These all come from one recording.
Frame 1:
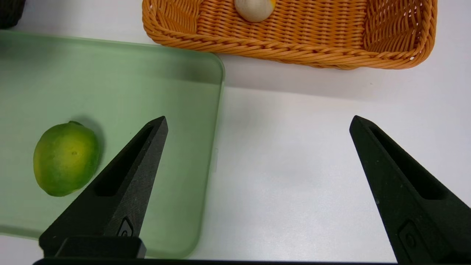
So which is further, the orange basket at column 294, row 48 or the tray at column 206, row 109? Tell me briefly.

The tray is farther.

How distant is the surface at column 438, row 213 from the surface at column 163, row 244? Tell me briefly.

29.4 centimetres

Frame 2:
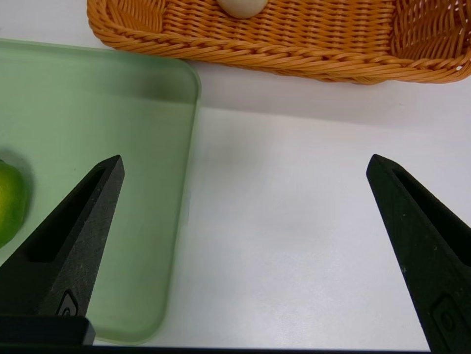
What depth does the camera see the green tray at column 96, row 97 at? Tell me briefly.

It's roughly 31.5 centimetres from the lens.

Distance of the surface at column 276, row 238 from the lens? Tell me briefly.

Depth: 29.9 centimetres.

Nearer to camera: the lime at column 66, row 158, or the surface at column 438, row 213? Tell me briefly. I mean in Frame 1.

The surface at column 438, row 213, it seems.

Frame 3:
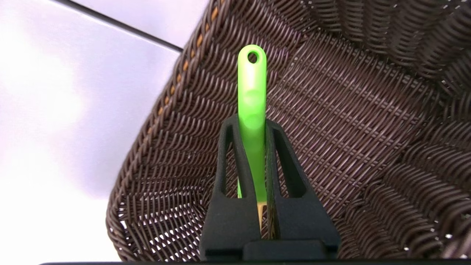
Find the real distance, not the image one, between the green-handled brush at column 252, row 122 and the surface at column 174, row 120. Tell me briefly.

They're about 9.1 centimetres apart.

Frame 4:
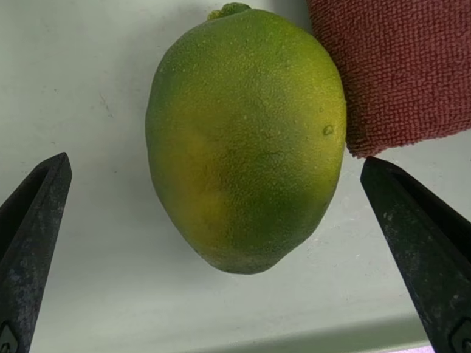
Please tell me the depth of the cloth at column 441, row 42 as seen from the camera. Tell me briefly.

Roughly 11.4 centimetres from the viewpoint.

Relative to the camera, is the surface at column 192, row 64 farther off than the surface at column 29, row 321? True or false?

True.

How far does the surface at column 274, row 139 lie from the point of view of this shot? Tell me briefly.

Looks like 10.5 centimetres.

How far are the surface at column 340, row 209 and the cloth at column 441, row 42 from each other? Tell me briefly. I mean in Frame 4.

About 8.0 centimetres, straight-line.

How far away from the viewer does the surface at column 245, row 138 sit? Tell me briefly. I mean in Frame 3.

The surface at column 245, row 138 sits about 13.1 centimetres away.

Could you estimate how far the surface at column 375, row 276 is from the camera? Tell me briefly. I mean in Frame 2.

Roughly 29.5 centimetres.

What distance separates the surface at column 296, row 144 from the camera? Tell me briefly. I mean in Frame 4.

Somewhere near 10.7 centimetres.

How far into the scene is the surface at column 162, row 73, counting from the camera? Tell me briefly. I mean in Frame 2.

31.9 centimetres, roughly.

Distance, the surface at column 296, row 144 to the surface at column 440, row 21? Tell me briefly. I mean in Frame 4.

Just about 5.2 centimetres.

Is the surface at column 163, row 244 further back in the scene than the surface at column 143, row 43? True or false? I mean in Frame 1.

False.

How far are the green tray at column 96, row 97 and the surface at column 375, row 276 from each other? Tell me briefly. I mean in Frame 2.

About 31.8 centimetres apart.

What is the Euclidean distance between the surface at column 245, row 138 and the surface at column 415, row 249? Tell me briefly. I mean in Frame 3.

Roughly 10.1 centimetres in a straight line.

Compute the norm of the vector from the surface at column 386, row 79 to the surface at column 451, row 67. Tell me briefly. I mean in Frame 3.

Best guess: 4.1 centimetres.

